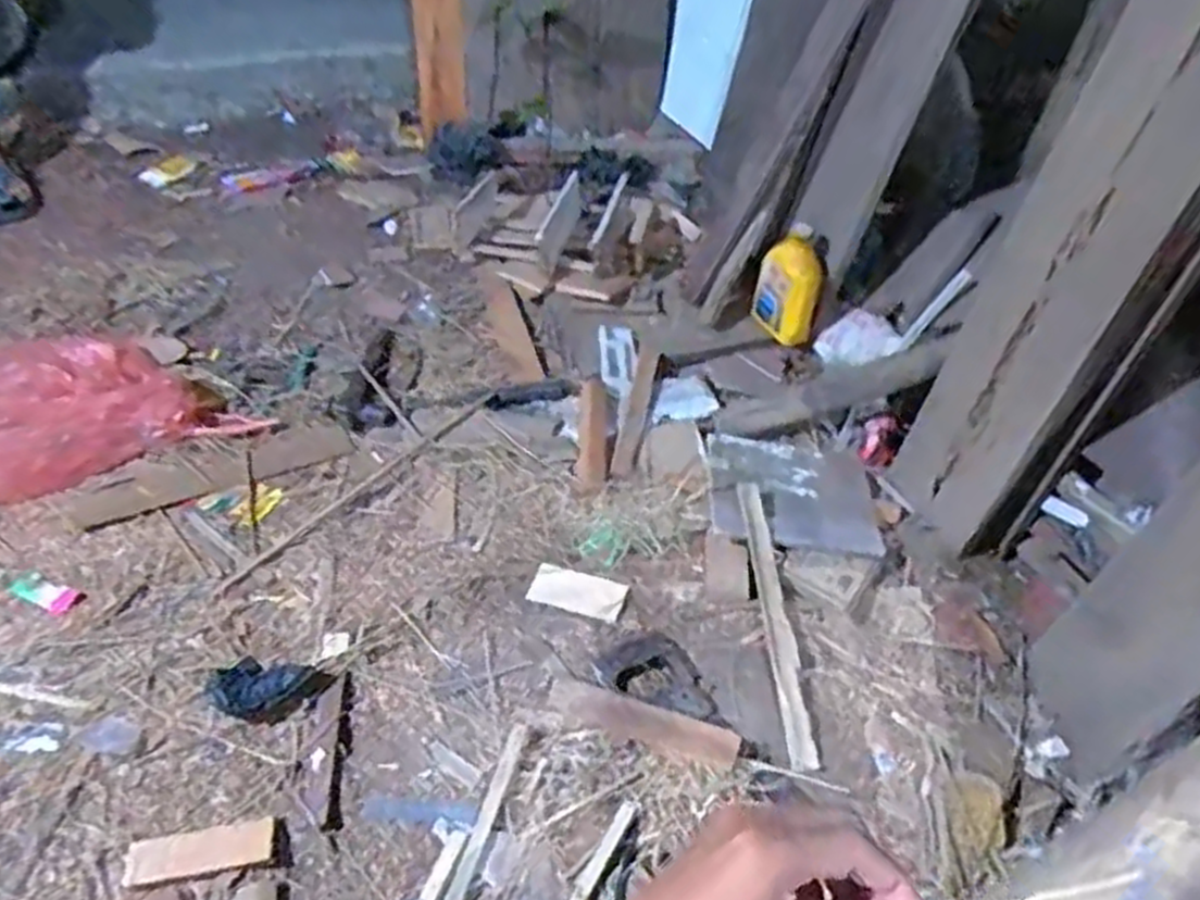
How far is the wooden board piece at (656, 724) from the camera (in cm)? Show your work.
Endpoints: (549, 694), (740, 752)
Physical span ≈ 23.3 cm
Span in pixels = √((740 − 549)² + (752 − 694)²) = 200 px
Focal length ≈ 840 px
Distance = focal length × physical span / span in pixels = 840 × 23.3 / 200 = 97.9 cm
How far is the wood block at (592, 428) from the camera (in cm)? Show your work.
Endpoints: (598, 379), (589, 492)
Physical span ≈ 17.2 cm
Span in pixels = √((598 − 589)² + (492 − 379)²) = 113 px
Distance = focal length × physical span / span in pixels = 840 × 17.2 / 113 = 127.9 cm
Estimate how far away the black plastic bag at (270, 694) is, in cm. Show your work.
Endpoints: (209, 676), (321, 692)
Physical span ≈ 13.0 cm
Span in pixels = √((321 − 209)² + (692 − 676)²) = 113 px
Distance = focal length × physical span / span in pixels = 840 × 13.0 / 113 = 96.6 cm
